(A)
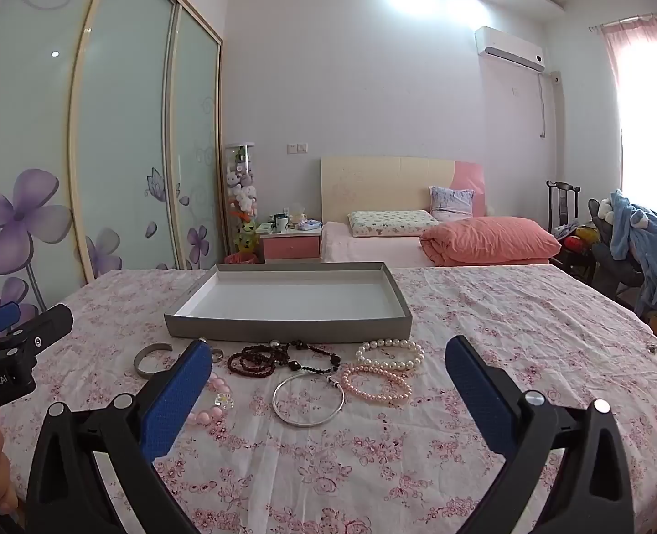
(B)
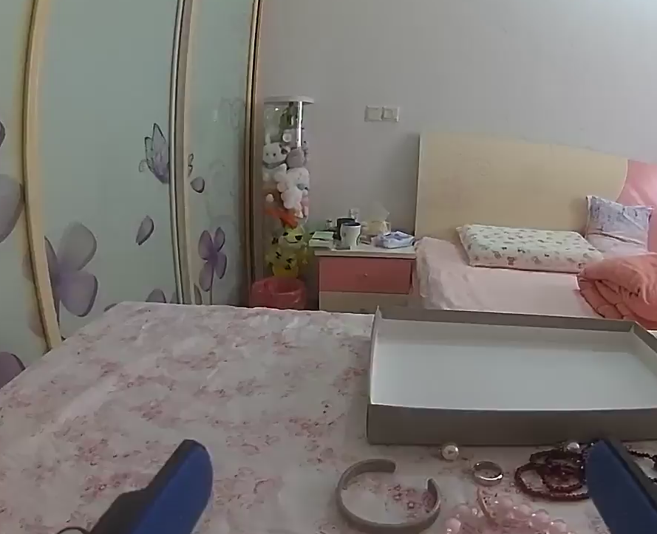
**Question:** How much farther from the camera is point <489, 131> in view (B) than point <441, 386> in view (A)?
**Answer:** 2.01 meters.

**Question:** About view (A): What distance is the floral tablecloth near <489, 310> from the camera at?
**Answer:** About 0.40 meters.

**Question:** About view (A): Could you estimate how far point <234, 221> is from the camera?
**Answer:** About 2.36 meters.

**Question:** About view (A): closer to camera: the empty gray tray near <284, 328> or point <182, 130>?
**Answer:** The empty gray tray near <284, 328>.

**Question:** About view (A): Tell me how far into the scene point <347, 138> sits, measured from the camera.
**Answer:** About 2.24 meters.

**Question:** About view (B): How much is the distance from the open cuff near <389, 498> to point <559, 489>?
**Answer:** About 0.12 meters.

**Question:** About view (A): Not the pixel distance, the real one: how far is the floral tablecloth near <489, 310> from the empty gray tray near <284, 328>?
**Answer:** About 0.32 meters.

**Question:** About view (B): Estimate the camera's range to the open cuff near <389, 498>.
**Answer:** About 0.27 meters.

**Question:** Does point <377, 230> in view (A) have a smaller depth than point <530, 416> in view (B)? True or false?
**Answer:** False.

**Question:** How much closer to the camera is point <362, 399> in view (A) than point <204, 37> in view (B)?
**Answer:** 1.40 meters.

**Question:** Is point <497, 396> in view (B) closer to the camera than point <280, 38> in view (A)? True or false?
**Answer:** True.

